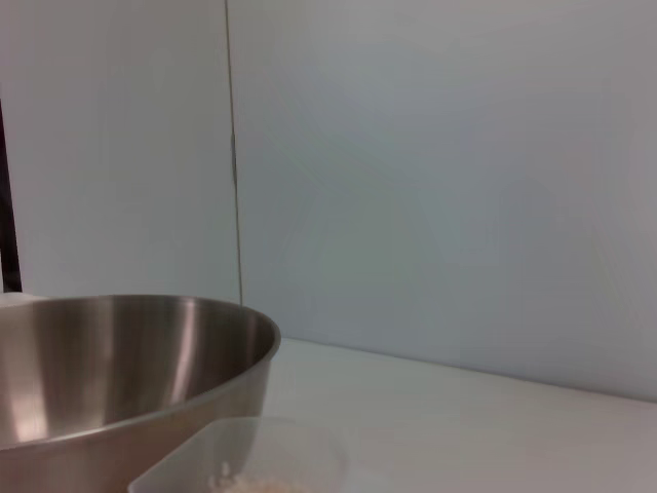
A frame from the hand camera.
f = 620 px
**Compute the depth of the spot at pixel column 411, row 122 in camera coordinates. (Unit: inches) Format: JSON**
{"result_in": 21.4}

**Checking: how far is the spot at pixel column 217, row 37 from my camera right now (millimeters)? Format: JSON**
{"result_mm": 630}

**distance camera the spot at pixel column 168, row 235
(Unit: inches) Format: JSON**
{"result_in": 28.1}

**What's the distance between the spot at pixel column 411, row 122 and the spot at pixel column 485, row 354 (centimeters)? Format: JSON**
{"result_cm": 21.4}

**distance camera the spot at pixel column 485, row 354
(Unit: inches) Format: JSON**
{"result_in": 21.6}

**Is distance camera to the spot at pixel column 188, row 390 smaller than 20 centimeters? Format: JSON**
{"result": false}

